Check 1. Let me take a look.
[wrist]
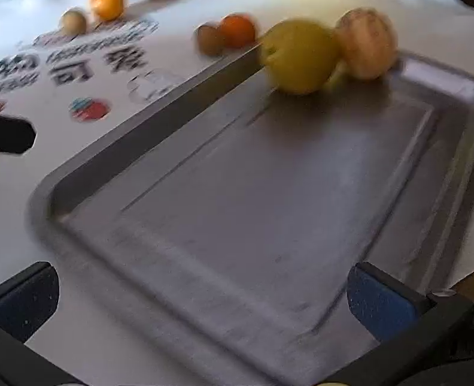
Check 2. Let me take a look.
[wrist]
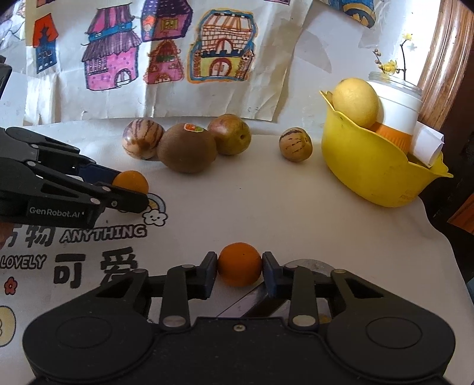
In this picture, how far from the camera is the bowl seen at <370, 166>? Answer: 8.5in
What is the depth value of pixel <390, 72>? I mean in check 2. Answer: 9.1in
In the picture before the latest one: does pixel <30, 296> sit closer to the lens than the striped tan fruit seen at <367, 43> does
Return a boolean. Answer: true
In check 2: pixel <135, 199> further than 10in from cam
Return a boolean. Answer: false
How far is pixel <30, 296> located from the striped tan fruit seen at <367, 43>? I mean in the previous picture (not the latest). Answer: 11.4in
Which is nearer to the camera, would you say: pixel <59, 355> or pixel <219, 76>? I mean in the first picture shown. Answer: pixel <59, 355>
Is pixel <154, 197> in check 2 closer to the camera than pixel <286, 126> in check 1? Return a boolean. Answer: true
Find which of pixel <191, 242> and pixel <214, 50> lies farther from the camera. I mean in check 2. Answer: pixel <214, 50>
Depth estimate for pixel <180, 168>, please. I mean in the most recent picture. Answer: 9.1in
